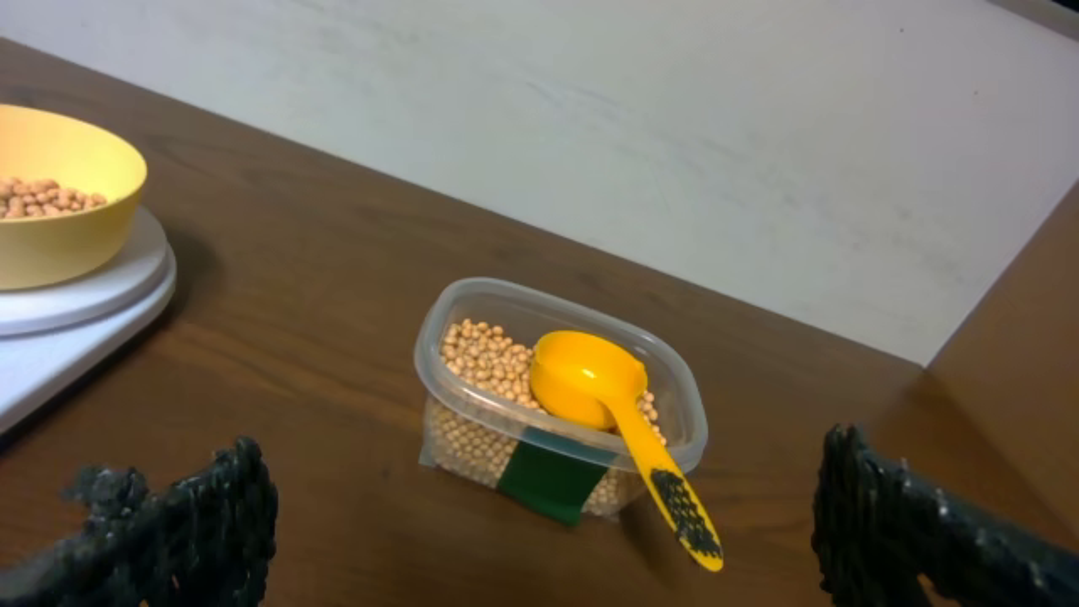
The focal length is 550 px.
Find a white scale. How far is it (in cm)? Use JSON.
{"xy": [69, 321], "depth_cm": 25.7}
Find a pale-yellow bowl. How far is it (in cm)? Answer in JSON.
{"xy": [58, 149], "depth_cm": 30.1}
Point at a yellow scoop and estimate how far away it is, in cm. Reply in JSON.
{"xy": [585, 376], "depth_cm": 30.8}
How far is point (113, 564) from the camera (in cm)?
6.4
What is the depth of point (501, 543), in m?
0.272
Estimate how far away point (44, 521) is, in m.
0.216
